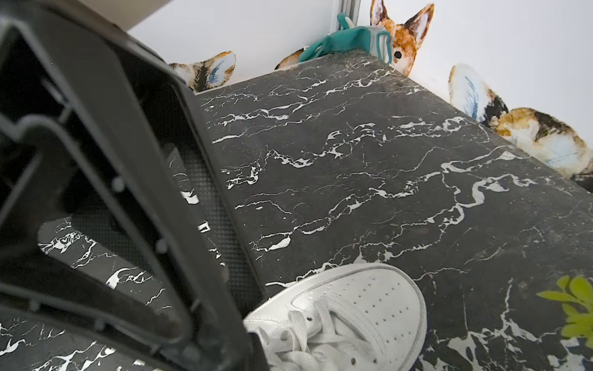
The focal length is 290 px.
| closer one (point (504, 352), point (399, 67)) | Point (504, 352) |
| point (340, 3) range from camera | 637 mm |
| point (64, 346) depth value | 237 mm |
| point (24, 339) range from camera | 237 mm |
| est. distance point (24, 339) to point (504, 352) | 434 mm |
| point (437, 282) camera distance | 306 mm |
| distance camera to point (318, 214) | 352 mm |
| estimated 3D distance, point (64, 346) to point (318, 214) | 291 mm |
